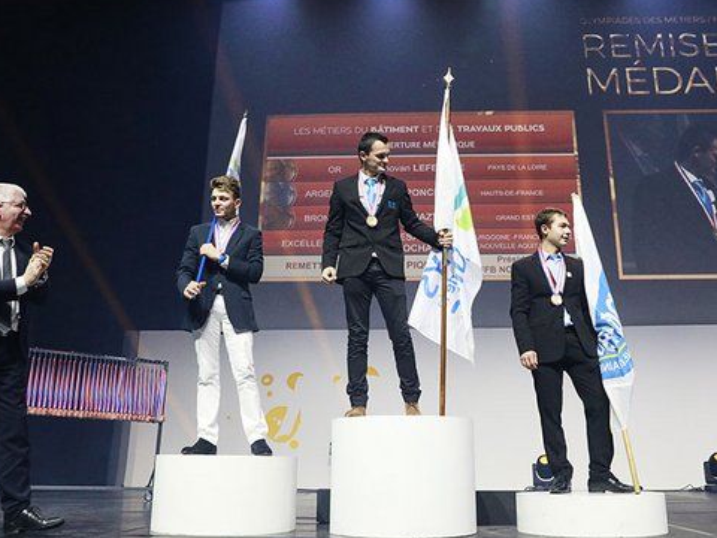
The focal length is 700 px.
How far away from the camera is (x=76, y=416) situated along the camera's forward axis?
5.67 metres

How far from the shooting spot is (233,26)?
678 cm

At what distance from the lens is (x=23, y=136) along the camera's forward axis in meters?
5.79

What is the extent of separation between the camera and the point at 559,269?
3.42 metres

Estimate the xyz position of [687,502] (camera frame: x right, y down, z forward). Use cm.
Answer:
(231, 164, 487)

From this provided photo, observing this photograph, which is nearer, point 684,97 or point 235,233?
point 235,233

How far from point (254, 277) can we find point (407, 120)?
10.9 feet

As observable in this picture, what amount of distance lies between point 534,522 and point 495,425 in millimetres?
3769

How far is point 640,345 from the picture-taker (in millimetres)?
6454

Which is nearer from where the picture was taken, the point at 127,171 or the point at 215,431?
the point at 215,431

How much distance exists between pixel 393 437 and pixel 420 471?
17cm

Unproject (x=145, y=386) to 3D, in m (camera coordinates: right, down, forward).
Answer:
(-1.83, 1.01, 6.15)

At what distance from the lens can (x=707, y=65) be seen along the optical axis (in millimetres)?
6186

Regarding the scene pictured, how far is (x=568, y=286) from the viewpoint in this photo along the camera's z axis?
3.37 metres

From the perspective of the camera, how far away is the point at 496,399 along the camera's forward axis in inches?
260

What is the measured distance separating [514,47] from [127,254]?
4.16 m

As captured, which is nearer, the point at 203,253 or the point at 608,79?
the point at 203,253

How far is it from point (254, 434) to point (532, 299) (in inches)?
57.8

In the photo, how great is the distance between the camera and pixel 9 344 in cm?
296

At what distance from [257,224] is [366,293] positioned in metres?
2.96

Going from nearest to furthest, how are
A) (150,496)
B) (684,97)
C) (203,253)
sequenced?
(203,253) < (150,496) < (684,97)

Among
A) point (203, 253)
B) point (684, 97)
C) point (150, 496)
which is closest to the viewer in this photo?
point (203, 253)

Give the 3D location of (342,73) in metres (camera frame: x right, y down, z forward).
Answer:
(-0.14, -1.80, 6.49)
